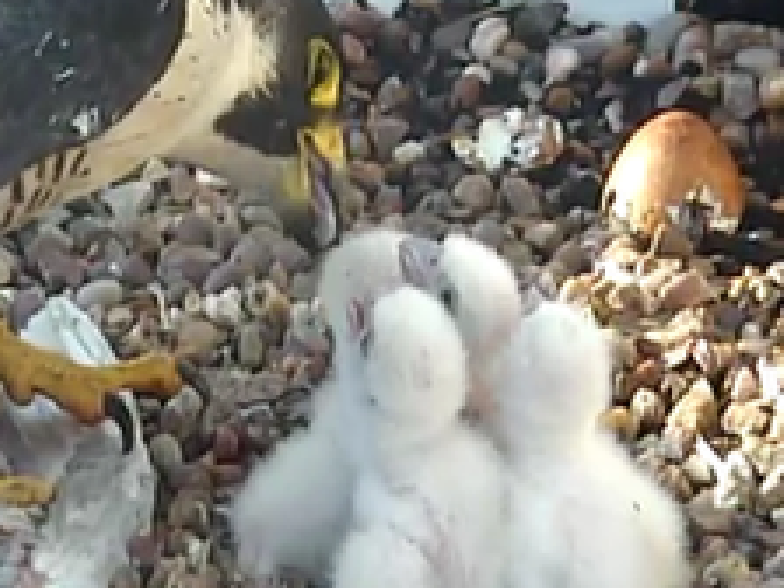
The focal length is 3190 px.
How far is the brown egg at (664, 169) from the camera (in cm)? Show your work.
Edge pixels: (601, 191), (746, 191)
Actual size: about 15.6 cm
Size in pixels = 746 - 601 = 145 px
Depth = focal length * actual size / size in pixels = 3190 * 15.6 / 145 = 343.2 cm
